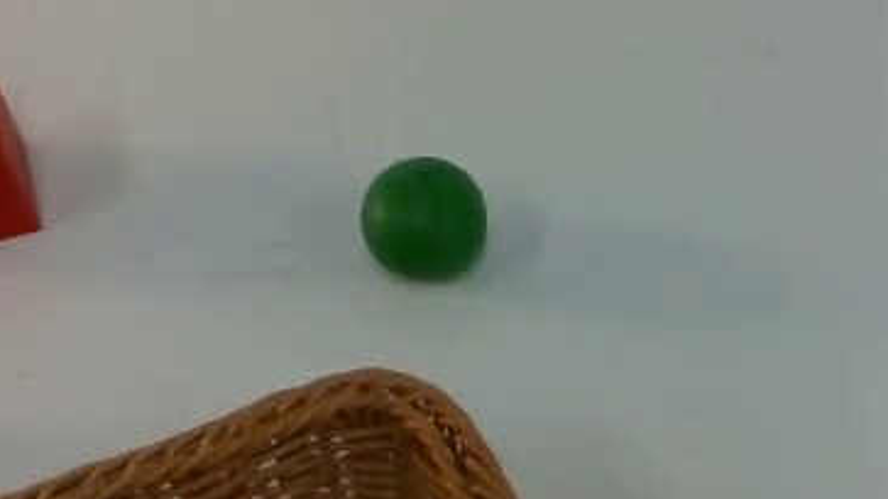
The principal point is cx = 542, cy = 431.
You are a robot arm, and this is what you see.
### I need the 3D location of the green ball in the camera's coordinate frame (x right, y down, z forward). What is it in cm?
(-4.0, -7.6, 51.8)

